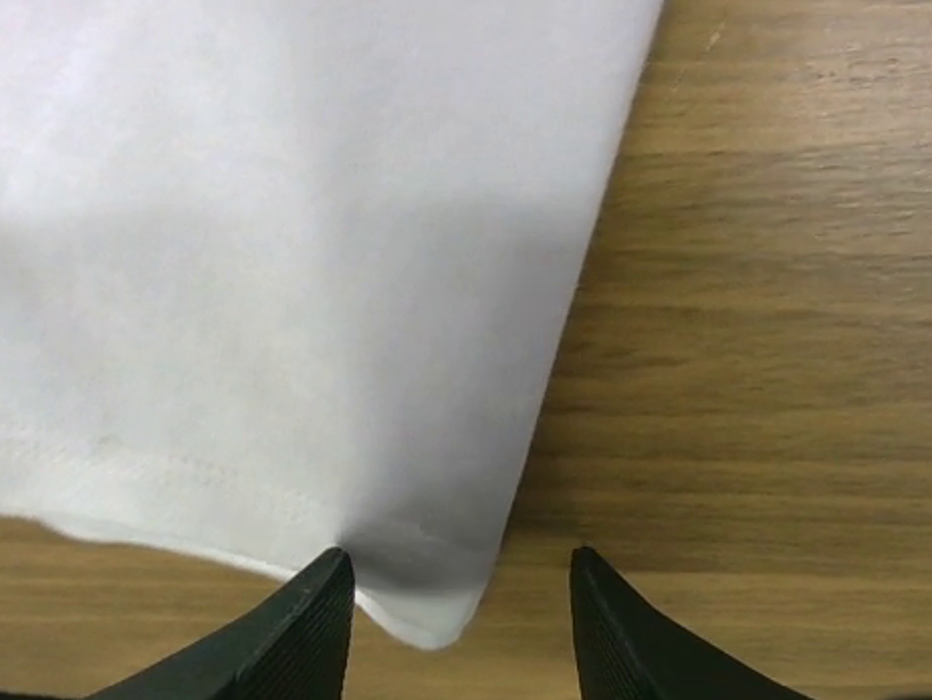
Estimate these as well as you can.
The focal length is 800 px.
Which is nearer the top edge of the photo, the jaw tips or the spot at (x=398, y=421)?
the spot at (x=398, y=421)

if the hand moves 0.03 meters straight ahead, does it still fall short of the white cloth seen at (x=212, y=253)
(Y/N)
N

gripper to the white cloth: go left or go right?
left

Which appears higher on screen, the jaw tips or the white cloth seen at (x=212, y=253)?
the white cloth seen at (x=212, y=253)

